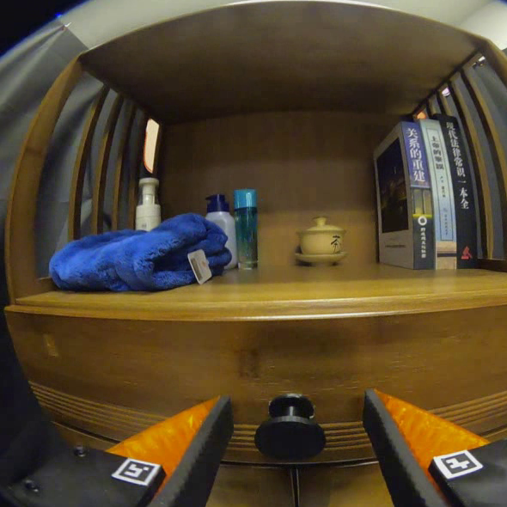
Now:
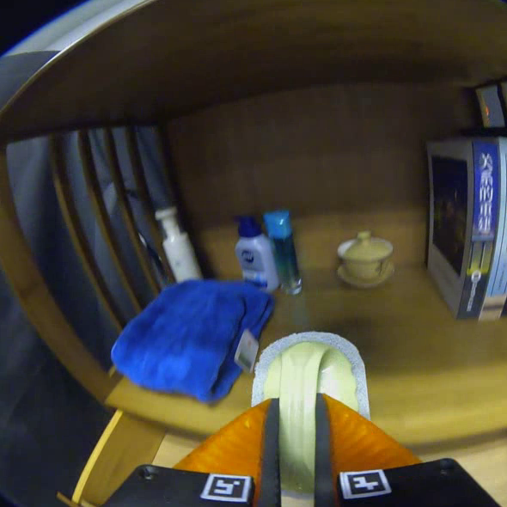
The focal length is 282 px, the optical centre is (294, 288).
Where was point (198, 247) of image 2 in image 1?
hidden
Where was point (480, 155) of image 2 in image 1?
[407, 129]
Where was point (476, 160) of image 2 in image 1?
[404, 133]
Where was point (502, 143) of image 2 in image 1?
[422, 121]
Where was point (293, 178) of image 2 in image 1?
[261, 178]
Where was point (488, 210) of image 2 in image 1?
[419, 165]
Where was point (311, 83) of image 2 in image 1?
[290, 109]
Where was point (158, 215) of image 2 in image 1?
[142, 181]
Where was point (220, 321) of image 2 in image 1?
[181, 225]
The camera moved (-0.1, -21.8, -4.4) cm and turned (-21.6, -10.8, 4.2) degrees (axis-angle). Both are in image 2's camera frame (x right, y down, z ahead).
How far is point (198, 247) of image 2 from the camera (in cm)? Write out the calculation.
Same point in image 1: hidden, so can't triangulate
Depth by eye: about 56.6 cm
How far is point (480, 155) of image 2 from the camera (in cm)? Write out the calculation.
Same point in image 1: (407, 129)
Lens distortion: too large to triangulate
Depth by eye: about 21.2 cm
